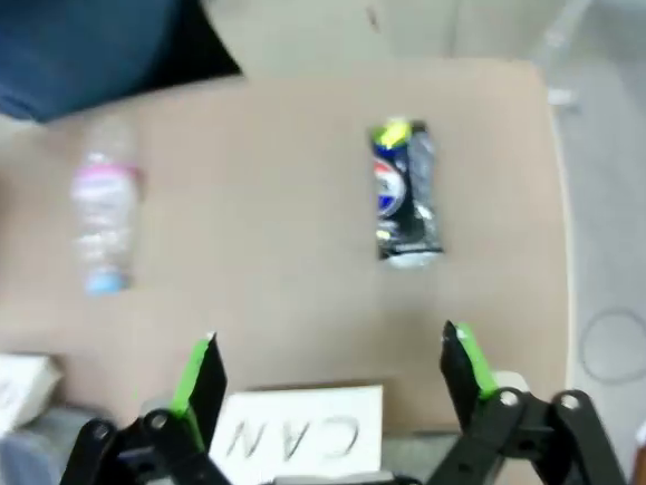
> I need to know: is pixel (545, 86) over 18 centimetres from the camera?
A: No B: Yes
B
> Say the depth of the CAN card at pixel (295, 440).
A: 27 centimetres B: 42 centimetres
A
> Of the dark can at pixel (407, 194) and pixel (625, 153), which lies nearer to the camera?
A: the dark can at pixel (407, 194) B: pixel (625, 153)
A
> From the camera, how far is pixel (594, 364)?
A: 193 centimetres B: 104 centimetres
B
> How far away does pixel (330, 195) sit from the point where this was shot?
A: 20 centimetres B: 35 centimetres
B
